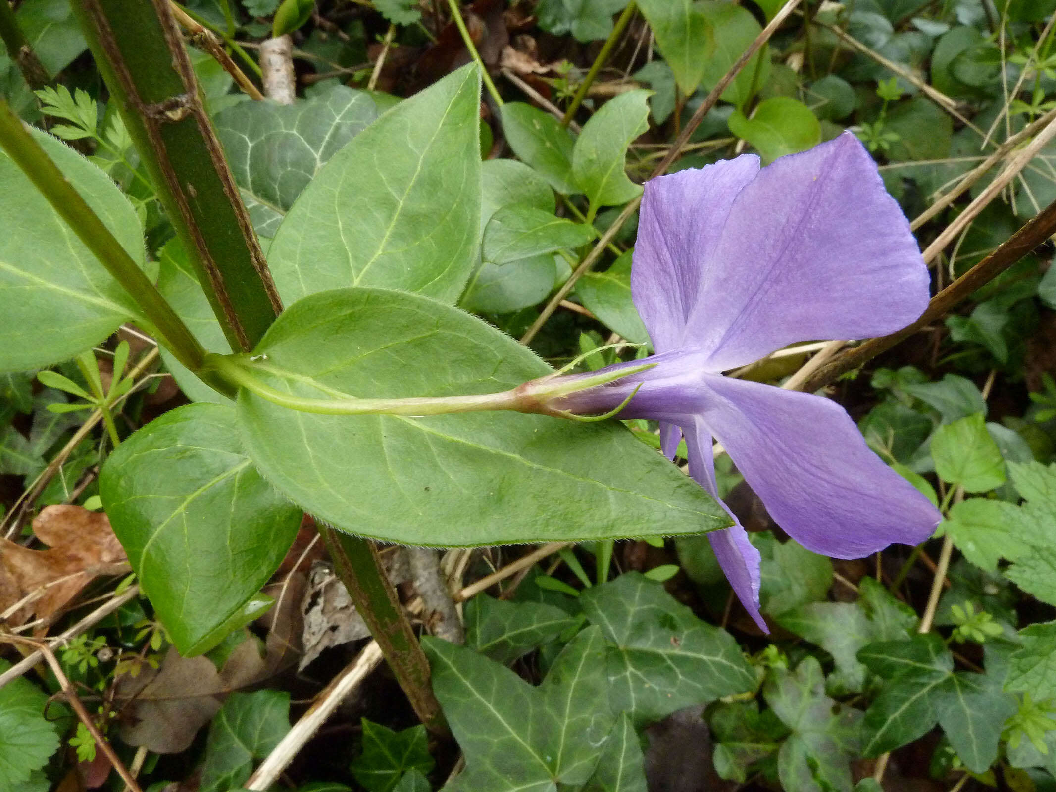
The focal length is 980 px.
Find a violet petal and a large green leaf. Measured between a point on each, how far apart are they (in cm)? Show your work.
Violet petal: at (809, 259), depth ≈ 8.9 cm
Large green leaf: at (446, 449), depth ≈ 9.7 cm
Difference across the image ≈ 3.8 cm
Depth difference = 9.7 - 8.9 = 0.8 cm
Straight-line distance = √(difference across the image² + depth difference²) = √(3.8² + 0.8²) = 3.9 cm
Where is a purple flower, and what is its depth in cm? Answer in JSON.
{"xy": [757, 305], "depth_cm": 9.4}
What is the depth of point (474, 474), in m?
0.095
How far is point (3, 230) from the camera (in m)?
0.107
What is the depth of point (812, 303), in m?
0.090
